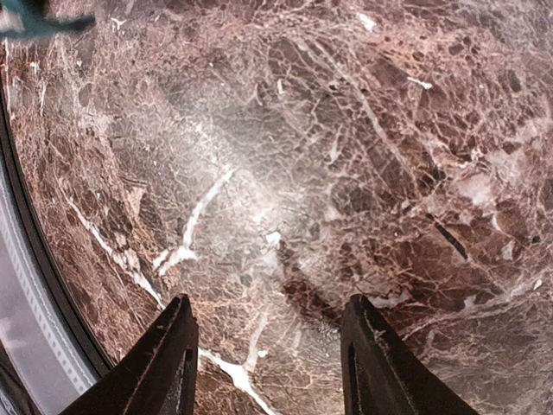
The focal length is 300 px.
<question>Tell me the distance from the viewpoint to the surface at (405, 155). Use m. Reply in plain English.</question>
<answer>Estimated at 0.089 m.</answer>
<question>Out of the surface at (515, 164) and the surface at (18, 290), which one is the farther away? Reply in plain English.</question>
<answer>The surface at (18, 290) is the farther one.</answer>
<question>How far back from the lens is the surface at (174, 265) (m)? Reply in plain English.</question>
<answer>Around 0.138 m.</answer>
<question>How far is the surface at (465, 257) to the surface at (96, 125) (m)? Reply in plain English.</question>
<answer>0.195 m or so.</answer>
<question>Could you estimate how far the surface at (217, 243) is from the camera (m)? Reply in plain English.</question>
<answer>It's roughly 0.125 m from the lens.</answer>
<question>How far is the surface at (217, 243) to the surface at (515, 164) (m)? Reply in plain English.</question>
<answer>I'd say 0.118 m.</answer>
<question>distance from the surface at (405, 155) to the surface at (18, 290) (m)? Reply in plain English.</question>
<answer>About 0.408 m.</answer>
